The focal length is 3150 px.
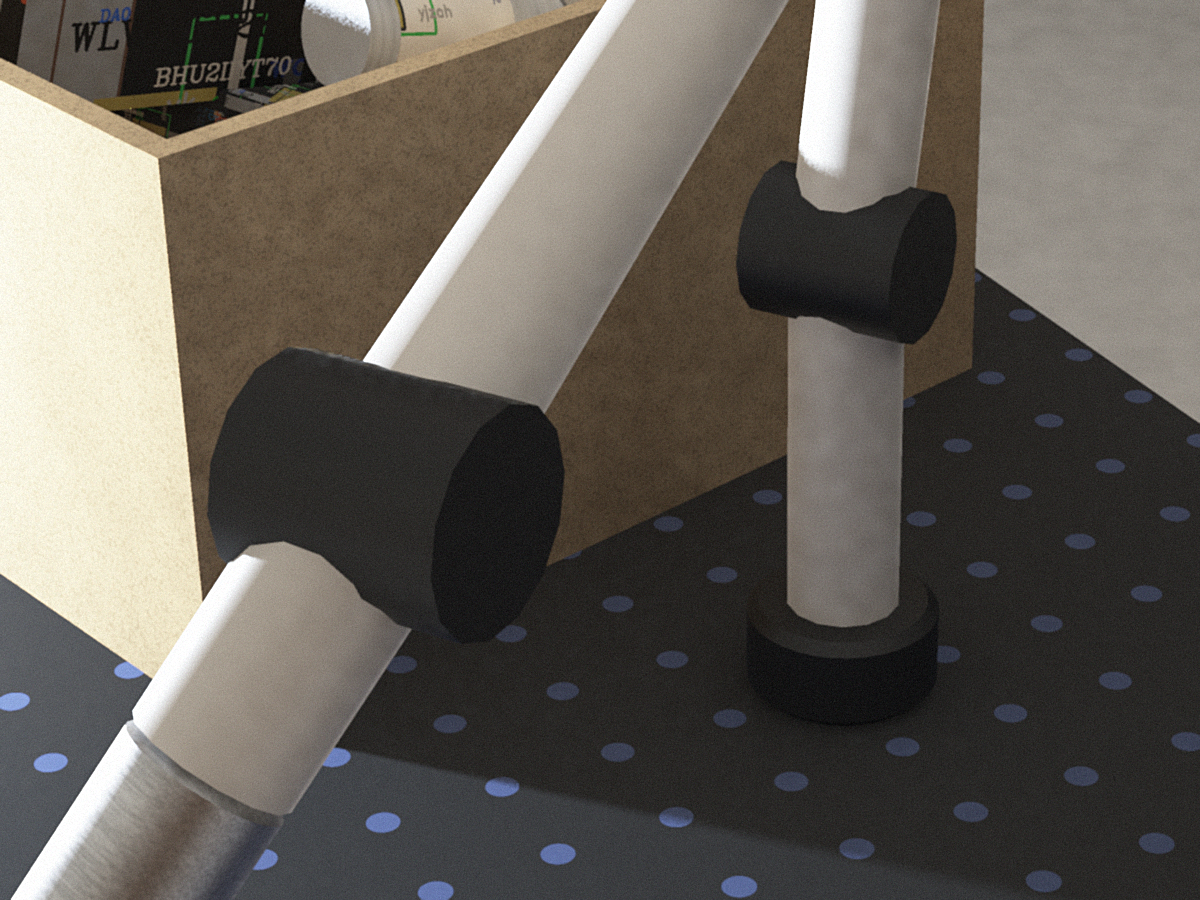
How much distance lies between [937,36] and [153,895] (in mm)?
700

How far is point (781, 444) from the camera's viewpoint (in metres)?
1.298

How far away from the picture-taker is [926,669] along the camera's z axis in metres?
1.126

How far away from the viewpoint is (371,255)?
3.641 feet

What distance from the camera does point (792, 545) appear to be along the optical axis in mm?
1116

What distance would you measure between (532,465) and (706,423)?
0.592 metres

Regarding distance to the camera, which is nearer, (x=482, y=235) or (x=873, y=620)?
(x=482, y=235)

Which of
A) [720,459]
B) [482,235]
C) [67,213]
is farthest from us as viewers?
[720,459]

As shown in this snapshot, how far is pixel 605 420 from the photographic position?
122.1cm

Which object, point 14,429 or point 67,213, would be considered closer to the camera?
point 67,213

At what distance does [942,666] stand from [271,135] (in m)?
0.315

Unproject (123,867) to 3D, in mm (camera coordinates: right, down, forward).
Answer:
(-101, 88, 666)

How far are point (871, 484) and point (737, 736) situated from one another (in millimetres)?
105

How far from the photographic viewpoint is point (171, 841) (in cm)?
66.5

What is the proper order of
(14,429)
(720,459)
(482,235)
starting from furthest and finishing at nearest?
(720,459) → (14,429) → (482,235)

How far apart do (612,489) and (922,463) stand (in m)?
0.139

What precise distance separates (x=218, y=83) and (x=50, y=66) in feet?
0.290

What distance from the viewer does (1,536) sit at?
1222 mm

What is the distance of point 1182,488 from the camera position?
4.161 ft

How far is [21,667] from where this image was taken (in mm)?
1173

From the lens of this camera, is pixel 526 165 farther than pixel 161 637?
No

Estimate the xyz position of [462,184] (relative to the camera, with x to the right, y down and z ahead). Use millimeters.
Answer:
(-49, -95, 1127)

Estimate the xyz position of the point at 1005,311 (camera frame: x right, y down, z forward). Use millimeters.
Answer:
(182, -62, 1414)
